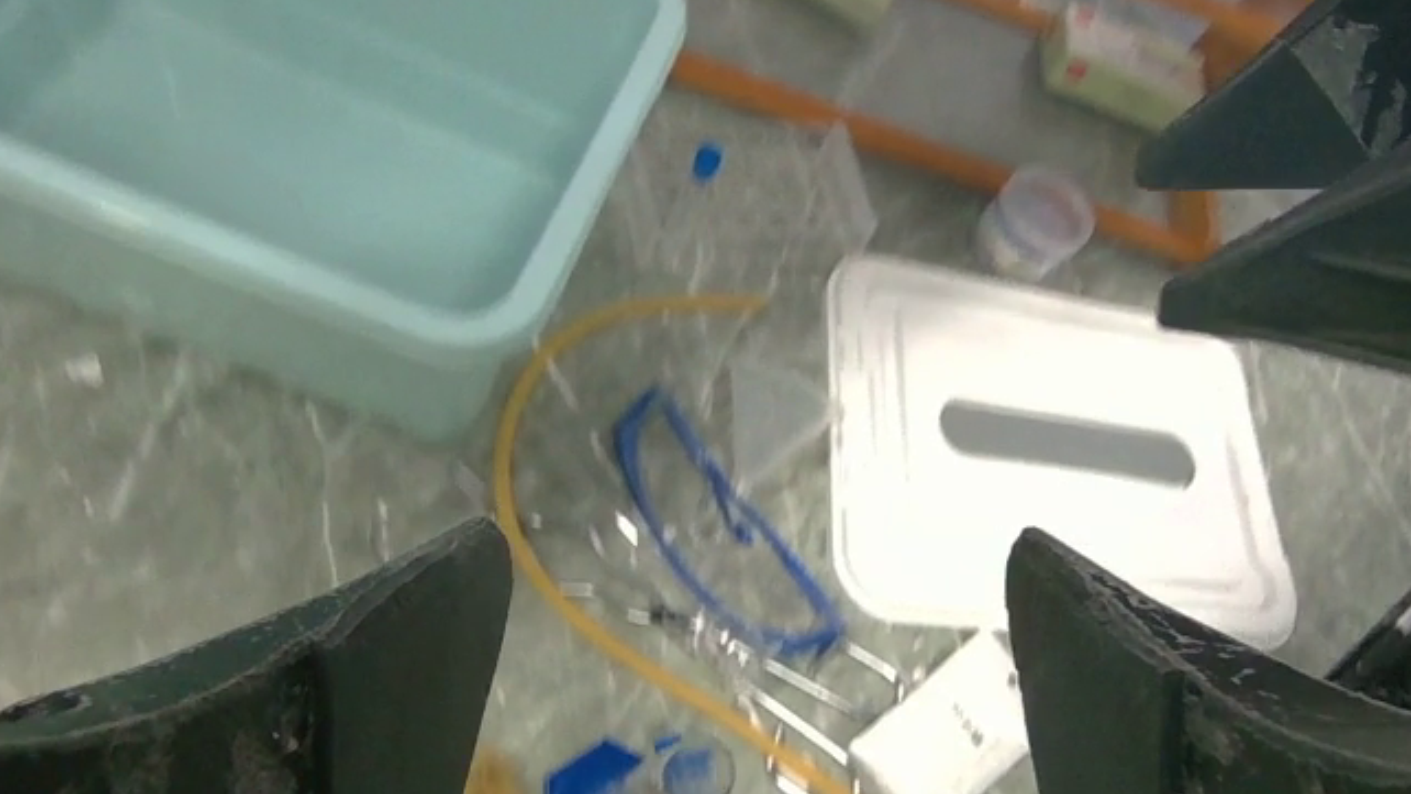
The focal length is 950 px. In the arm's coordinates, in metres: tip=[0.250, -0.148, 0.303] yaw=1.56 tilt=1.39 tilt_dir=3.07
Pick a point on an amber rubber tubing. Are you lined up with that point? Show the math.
Amber rubber tubing: pixel (629, 311)
Going straight down, the gripper lands at: (549, 776)
Gap right in the image ~ 0.012 m
Gap up in the image ~ 0.231 m
Image right, in the arm's axes = (cos(yaw), sin(yaw)) = (cos(1.56), sin(1.56)) = (0.011, 1.000)
Image up, in the arm's axes = (-sin(yaw), cos(yaw)) = (-1.000, 0.011)
Move = gap right * image right + gap up * image up = 0.012 * (0.011, 1.000) + 0.231 * (-1.000, 0.011) = (-0.231, 0.015) m
New position = tip + move = (0.250, -0.148) + (-0.231, 0.015) = (0.019, -0.133) m
Distance to move = sqrt((-0.231)**2 + 0.015**2) = 0.231 m
Lined up (within 0.02 m)? 0.231 >= 0.02, so no
